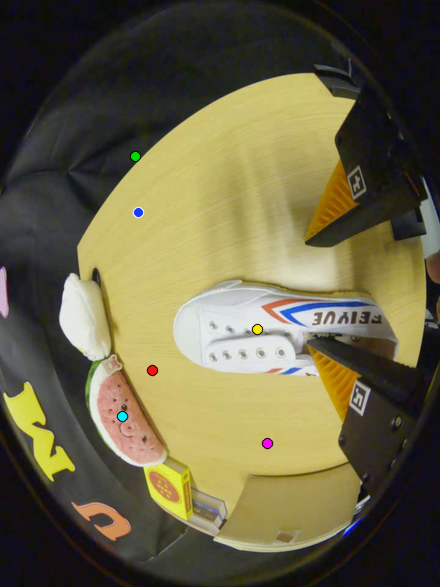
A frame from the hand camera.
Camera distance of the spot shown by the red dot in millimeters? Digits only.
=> 318
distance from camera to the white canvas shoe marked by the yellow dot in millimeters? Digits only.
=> 151
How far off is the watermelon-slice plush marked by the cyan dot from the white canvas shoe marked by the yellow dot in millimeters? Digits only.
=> 392
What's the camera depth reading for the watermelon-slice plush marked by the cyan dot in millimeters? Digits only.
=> 307
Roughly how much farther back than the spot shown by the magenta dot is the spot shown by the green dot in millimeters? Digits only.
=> 299
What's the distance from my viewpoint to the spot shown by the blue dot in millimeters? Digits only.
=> 248
